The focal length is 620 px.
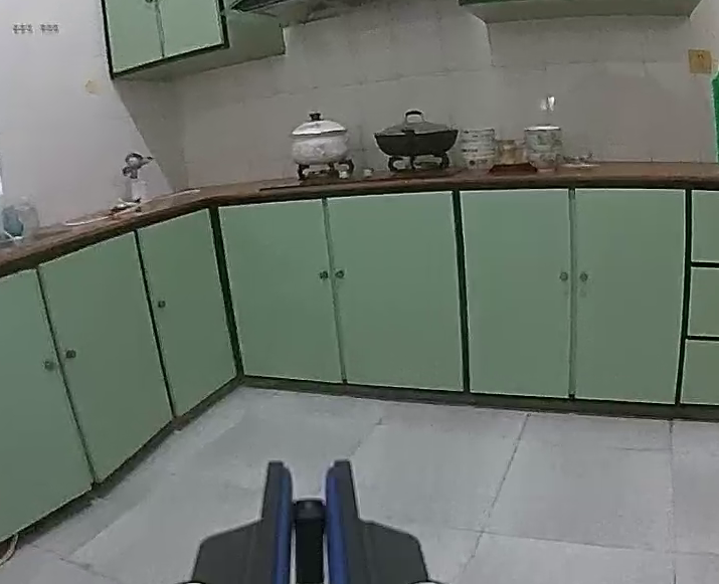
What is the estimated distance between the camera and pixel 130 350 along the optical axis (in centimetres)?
187.0

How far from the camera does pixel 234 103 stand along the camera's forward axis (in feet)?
8.983

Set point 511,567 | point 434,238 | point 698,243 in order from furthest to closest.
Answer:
point 434,238 → point 698,243 → point 511,567

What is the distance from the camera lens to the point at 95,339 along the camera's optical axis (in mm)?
1731

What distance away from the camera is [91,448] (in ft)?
5.541

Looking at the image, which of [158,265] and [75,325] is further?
[158,265]

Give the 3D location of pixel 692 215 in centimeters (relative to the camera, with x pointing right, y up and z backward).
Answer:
(99.0, 23.7, -163.2)

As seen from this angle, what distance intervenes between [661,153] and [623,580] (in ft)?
5.161

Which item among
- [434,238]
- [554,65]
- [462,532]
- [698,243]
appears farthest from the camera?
[554,65]

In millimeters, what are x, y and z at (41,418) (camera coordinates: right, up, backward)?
(-881, -346, -1527)

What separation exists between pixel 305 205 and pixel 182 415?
868mm

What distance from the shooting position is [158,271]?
6.636 feet

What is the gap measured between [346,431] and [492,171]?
38.82 inches

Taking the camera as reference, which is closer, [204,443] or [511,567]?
[511,567]

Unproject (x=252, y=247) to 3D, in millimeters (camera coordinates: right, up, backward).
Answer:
(-397, 168, -2284)

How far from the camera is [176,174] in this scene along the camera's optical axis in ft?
9.427

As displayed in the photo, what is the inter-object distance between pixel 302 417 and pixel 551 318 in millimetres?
930

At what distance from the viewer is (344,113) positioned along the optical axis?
255.6 centimetres

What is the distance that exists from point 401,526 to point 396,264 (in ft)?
2.948

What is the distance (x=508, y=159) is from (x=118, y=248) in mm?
1301

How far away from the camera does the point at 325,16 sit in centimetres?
244.4

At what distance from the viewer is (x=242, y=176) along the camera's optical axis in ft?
9.274

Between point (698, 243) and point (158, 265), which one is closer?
point (698, 243)
